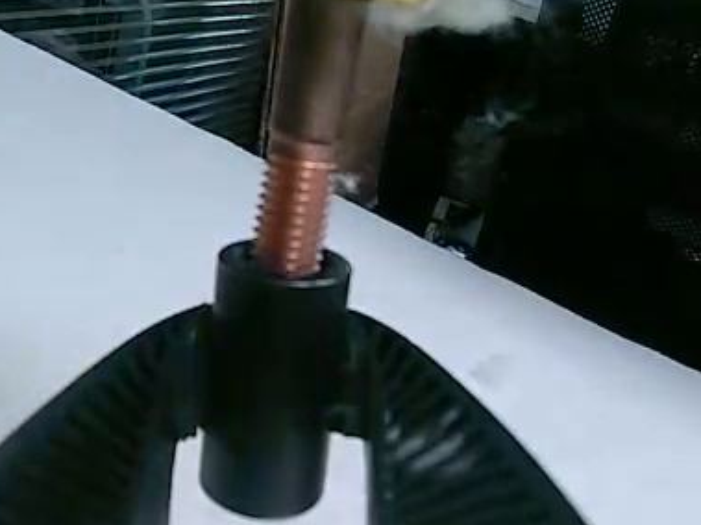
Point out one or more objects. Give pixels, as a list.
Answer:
- slatted panel (130,17)

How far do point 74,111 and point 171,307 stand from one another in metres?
0.210

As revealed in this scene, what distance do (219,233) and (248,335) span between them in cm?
31.9

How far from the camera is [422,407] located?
0.101 meters

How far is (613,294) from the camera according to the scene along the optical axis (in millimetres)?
605

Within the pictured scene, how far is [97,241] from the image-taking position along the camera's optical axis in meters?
0.386

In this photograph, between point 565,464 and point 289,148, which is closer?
point 289,148

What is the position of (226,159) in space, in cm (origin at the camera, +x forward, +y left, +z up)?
(50.7, 7.6, 6.3)

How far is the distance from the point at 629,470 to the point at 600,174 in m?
0.271

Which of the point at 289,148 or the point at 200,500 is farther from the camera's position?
the point at 200,500

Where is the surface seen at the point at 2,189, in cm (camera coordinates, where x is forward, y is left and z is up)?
(40.0, 17.1, 3.6)

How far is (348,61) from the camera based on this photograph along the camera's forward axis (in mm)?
104

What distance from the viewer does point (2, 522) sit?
0.082m

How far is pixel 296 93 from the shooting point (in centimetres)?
10.4

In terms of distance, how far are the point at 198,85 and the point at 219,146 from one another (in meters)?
0.738

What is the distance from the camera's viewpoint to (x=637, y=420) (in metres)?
0.387

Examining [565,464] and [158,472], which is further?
[565,464]

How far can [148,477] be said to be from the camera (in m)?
0.092
